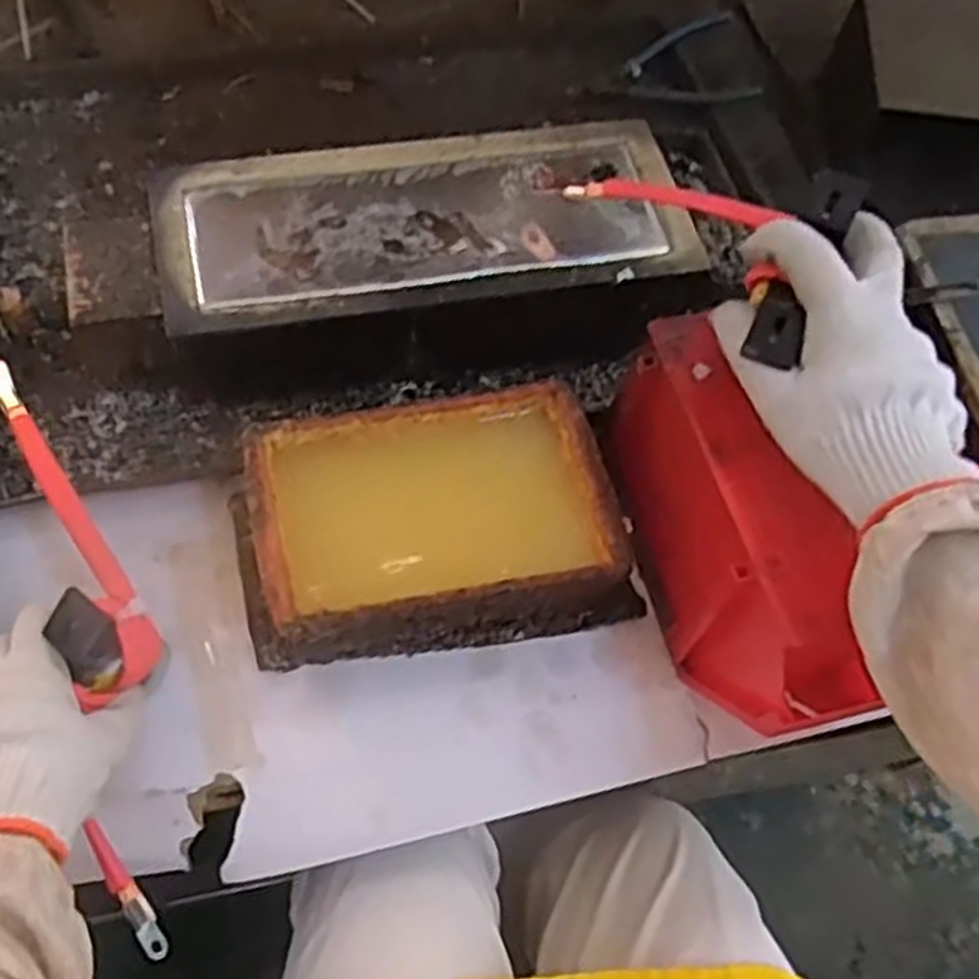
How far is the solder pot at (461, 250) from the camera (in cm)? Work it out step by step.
Opposite edges: (159, 290), (700, 239)
True size ≈ 36.3 cm
Size in pixels = √((700 - 159)² + (290 - 239)²) = 543 px
Focal length ≈ 950 px
Depth = focal length · true size / size in pixels = 950 · 36.3 / 543 = 63.5 cm
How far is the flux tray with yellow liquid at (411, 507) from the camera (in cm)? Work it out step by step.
Opposite edges: (238, 562), (618, 502)
True size ≈ 22.5 cm
Size in pixels = √((618 - 238)² + (562 - 502)²) = 385 px
Depth = focal length · true size / size in pixels = 950 · 22.5 / 385 = 55.5 cm
